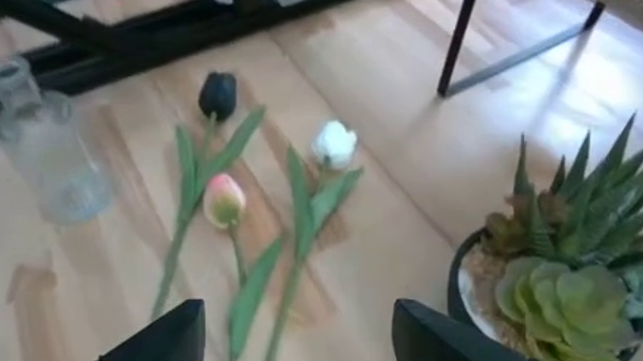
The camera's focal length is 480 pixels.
left or right from the fingertips to the white tulip: right
the green leaf located at column 248, row 297 lateral displacement relative to the gripper (inches; use signs: + is left): 0.9
distance from fingertips to the stem located at column 291, row 285 (inches): 9.3
jaw tips to the white tulip forward along the approach axis (inches): 11.6
